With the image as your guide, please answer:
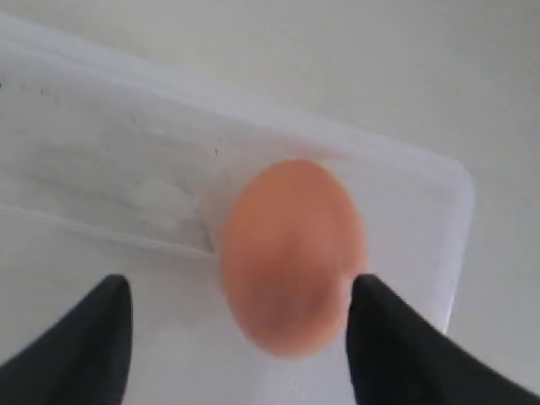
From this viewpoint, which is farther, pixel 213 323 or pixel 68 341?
pixel 213 323

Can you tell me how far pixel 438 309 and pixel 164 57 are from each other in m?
0.137

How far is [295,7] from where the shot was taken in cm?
18.2

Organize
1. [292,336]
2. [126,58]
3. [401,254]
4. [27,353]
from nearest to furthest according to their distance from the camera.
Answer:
[27,353] < [292,336] < [126,58] < [401,254]

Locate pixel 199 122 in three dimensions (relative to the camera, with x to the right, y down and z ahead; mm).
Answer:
(-24, -28, 173)

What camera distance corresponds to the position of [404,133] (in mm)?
195

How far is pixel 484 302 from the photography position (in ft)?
0.679

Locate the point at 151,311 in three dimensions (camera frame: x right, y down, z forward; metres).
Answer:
(-0.039, 0.036, 0.169)

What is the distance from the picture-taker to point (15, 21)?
156mm

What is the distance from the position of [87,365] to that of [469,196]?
0.540 ft

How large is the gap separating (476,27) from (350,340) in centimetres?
14.7

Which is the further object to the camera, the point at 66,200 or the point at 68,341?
the point at 66,200

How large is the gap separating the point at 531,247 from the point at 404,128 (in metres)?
0.073

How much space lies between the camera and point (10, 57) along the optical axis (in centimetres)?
15.6

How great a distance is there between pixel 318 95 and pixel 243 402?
0.362 ft

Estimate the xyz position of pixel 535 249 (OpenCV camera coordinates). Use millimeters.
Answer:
(106, 19, 214)

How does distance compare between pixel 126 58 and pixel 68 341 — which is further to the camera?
pixel 126 58

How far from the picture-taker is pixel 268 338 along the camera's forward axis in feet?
0.470

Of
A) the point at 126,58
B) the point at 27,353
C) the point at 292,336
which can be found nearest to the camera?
the point at 27,353

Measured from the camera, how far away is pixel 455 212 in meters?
0.203

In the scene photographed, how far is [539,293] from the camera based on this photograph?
0.215 metres

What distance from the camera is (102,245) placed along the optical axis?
0.540 feet

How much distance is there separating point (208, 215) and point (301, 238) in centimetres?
4.6
